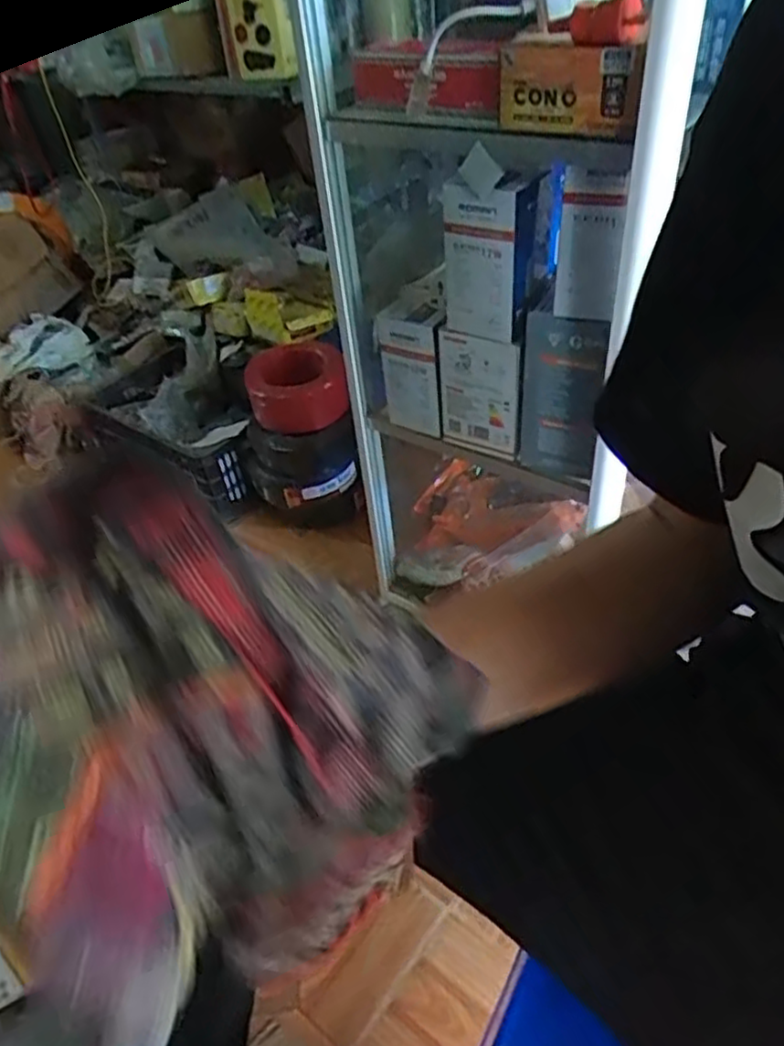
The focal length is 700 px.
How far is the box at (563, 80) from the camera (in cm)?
58.1
